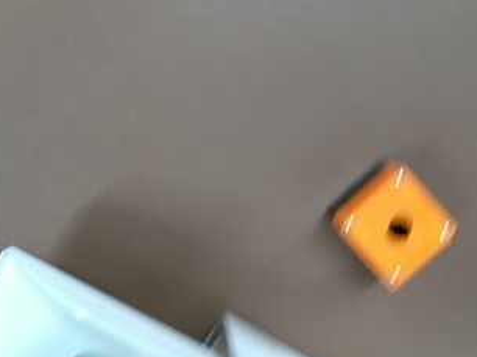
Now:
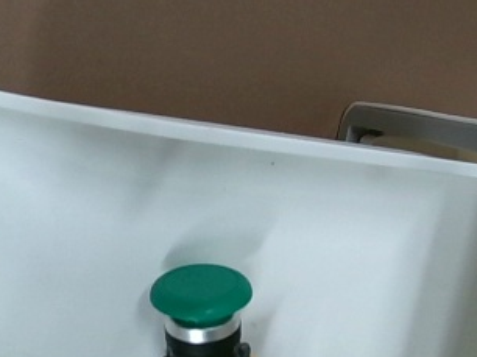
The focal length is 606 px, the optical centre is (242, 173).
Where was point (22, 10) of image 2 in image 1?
[71, 203]
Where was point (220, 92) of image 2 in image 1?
[154, 278]
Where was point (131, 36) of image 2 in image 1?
[119, 234]
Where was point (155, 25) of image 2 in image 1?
[133, 233]
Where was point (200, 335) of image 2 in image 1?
out of view
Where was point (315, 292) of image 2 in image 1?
out of view
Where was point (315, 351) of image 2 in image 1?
out of view
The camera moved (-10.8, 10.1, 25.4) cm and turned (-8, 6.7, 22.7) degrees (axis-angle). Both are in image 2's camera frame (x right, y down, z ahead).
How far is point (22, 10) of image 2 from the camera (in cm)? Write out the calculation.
Same point in image 1: (71, 203)
Lens distortion: small
Corrected for the turn = (71, 203) rotated by (8, -6.7, -22.7) degrees = (4, 200)
Disparity in y = 200 - 10 = 190 px
Pixels from centre = 200 - 173 = 27 px
Depth = (focal length × move down - pixels from centre × move ahead) / disparity = (606 × 10.1 - 27 × 25.4) / 190 = (6120.6 - 685.8) / 190 = 5434.8 / 190 = 28.6 cm
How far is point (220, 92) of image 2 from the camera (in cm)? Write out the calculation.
Same point in image 1: (154, 278)
Lens distortion: small
Corrected for the turn = (154, 278) rotated by (8, -6.7, -22.7) degrees = (116, 235)
Disparity in y = 235 - 92 = 143 px
Pixels from centre = 235 - 173 = 62 px
Depth = (focal length × move down - pixels from centre × move ahead) / disparity = (606 × 10.1 - 62 × 25.4) / 143 = (6120.6 - 1574.8) / 143 = 4545.8 / 143 = 31.8 cm
